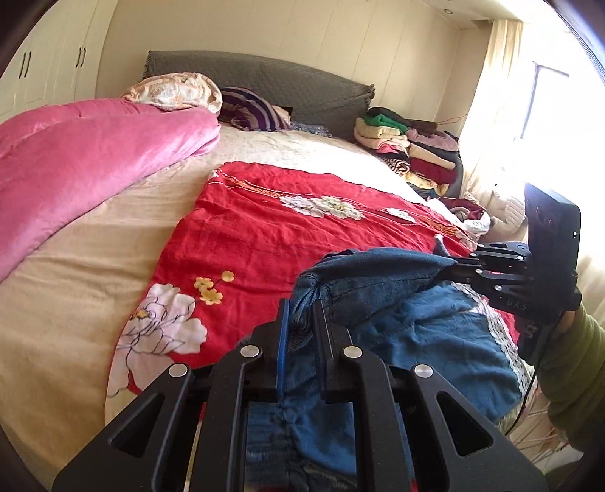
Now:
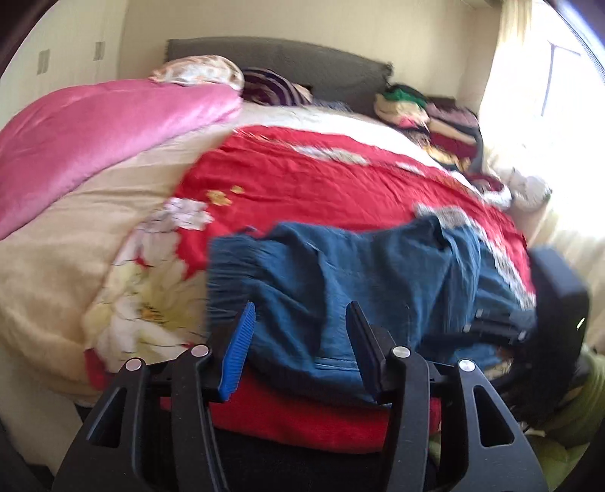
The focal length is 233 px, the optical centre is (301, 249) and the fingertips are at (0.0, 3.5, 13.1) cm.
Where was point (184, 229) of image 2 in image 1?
[178, 353]
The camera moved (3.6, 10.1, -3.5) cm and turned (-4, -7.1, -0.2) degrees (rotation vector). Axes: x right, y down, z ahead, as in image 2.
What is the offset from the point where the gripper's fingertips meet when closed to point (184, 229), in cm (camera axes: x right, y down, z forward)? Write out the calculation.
Same point in image 1: (178, 353)
Lens distortion: too large to triangulate
Depth: about 22.4 cm
Right of the camera: about -12.3 cm
Down from the camera: about -2.2 cm
Offset = (right, down, depth) - fingertips = (-12.3, -2.2, 22.4) - (0.0, 3.5, 13.1) = (-12.3, -5.7, 9.3) cm
Between the fingers? no
